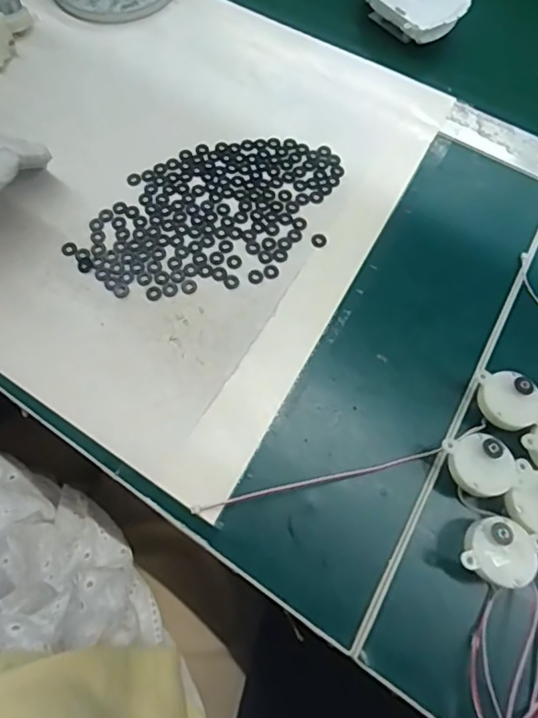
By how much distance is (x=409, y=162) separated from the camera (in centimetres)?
40.8

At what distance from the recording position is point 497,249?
39.4cm

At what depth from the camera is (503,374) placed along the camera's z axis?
34.3 centimetres

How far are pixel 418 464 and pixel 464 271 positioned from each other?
0.14m

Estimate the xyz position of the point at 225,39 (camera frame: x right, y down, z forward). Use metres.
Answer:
(-0.037, -0.280, 0.414)

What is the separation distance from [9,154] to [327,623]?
1.093 feet

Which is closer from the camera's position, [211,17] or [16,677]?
[16,677]

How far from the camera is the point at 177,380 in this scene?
34.5 cm

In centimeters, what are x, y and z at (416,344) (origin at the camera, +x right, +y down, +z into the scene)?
(9.5, -1.7, 37.1)

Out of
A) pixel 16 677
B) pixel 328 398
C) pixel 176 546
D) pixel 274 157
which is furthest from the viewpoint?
pixel 176 546

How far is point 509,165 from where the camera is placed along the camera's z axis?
0.41 meters

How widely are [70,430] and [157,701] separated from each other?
7.25 inches

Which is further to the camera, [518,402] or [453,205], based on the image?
[453,205]

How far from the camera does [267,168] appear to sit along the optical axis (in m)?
0.40

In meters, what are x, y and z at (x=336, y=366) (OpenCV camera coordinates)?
(0.041, -0.001, 0.360)

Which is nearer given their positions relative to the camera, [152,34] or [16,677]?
[16,677]

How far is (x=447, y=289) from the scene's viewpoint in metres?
0.38

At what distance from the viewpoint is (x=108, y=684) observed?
0.33m

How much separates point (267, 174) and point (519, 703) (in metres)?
0.34

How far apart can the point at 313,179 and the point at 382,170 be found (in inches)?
2.16

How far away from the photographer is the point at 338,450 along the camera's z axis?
347 millimetres

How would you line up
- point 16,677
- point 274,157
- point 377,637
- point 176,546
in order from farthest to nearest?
point 176,546
point 274,157
point 377,637
point 16,677

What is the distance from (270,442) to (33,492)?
0.776 feet
